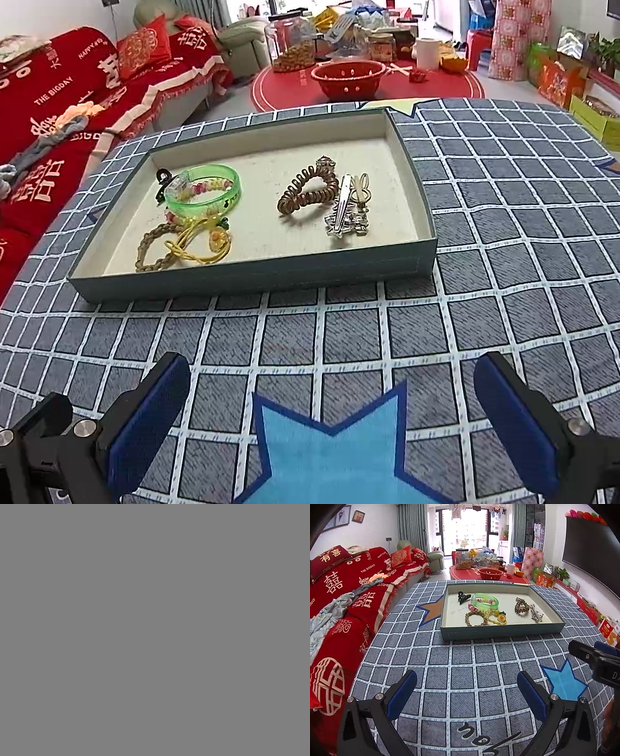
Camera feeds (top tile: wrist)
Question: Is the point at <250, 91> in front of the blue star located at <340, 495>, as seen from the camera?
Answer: Nope

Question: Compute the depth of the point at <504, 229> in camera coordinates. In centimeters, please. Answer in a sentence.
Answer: The camera sees the point at <504, 229> at a depth of 23.3cm.

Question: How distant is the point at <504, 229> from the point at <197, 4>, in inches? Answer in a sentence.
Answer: As the crow flies, the point at <197, 4> to the point at <504, 229> is 136.8in.

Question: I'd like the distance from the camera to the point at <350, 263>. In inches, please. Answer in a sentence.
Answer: Seen from the camera, the point at <350, 263> lies at a depth of 8.2in.

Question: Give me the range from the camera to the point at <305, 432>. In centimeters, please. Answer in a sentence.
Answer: The distance between the lens and the point at <305, 432> is 16.1cm.

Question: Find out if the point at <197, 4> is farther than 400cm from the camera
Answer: Nope

